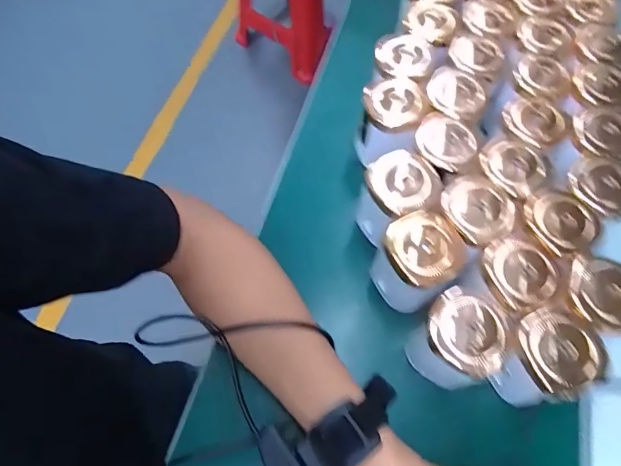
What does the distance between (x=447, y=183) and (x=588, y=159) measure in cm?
12.5

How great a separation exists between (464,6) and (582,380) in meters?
0.37

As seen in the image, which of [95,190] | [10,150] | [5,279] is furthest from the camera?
[5,279]

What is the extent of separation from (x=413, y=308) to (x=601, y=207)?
17.3cm

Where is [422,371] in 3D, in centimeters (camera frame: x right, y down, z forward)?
(8.9, 11.0, 32.1)

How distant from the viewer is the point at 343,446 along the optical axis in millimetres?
251

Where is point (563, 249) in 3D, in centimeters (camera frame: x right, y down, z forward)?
(19.2, 1.3, 30.4)

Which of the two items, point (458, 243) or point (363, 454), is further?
point (458, 243)

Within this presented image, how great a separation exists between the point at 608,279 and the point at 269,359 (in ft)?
0.82

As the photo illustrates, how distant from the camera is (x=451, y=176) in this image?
0.33 metres

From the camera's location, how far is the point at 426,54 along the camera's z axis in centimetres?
38.8

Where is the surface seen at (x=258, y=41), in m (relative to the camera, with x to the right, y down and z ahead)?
(-0.179, -0.665, 1.418)

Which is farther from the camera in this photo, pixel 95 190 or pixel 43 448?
pixel 43 448

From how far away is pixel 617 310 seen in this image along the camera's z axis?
0.914ft

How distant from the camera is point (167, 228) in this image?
299 millimetres

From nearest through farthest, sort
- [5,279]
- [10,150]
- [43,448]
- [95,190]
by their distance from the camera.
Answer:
[10,150]
[95,190]
[5,279]
[43,448]

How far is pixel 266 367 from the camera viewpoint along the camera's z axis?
29.1 cm

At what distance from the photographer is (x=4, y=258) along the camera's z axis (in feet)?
0.95

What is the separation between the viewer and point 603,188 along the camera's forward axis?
0.33 meters

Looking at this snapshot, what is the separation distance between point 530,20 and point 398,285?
12.82 inches

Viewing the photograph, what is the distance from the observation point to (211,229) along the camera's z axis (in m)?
0.31

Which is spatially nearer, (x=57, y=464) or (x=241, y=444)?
(x=241, y=444)

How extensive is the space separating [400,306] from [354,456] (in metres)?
0.13
